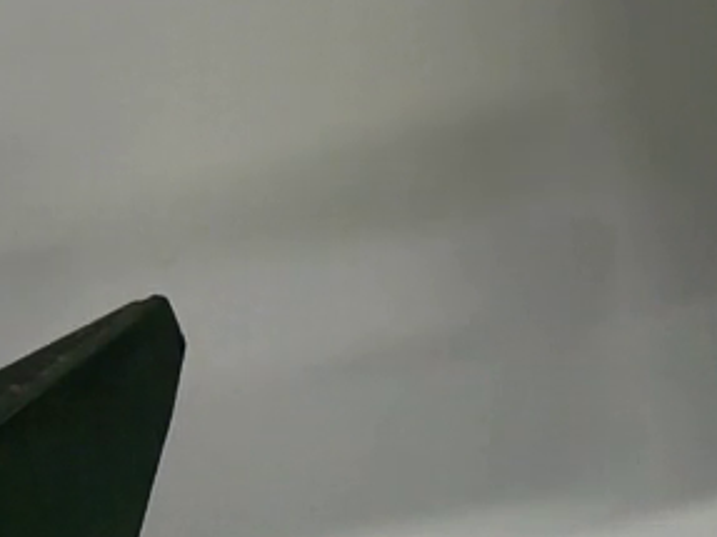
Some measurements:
- How far is the spot at pixel (683, 216) to the spot at pixel (281, 423), in millimeters? No need to be exact.
- About 102 millimeters
- How far is the spot at pixel (440, 298) to the spot at pixel (333, 3), in millimeters? No need to be exact.
- About 67 millimeters
- How far is the spot at pixel (545, 223) to the spot at pixel (93, 18), in millimeters? No need to be exact.
- About 103 millimeters
- For this image, is the spot at pixel (440, 298) less than 500 millimeters away from the camera?
- Yep
